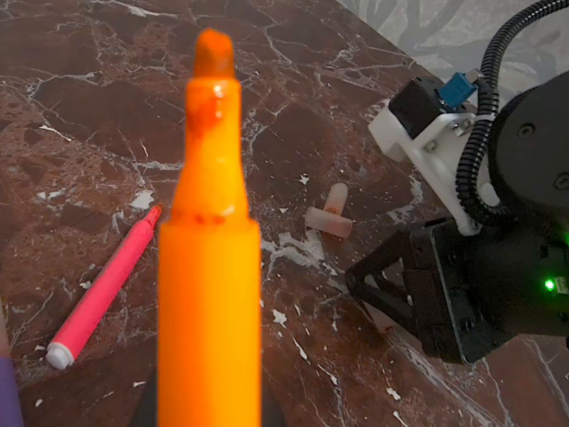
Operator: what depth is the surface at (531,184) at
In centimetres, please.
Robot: Approximately 17.7 cm.
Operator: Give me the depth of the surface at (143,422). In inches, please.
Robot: Approximately 2.9 in.
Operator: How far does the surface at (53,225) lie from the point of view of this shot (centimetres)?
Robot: Approximately 27.1 cm.
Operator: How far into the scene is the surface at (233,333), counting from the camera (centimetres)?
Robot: Approximately 6.0 cm.
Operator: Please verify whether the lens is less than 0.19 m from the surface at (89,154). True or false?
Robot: False.
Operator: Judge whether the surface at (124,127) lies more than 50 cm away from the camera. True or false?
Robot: False.
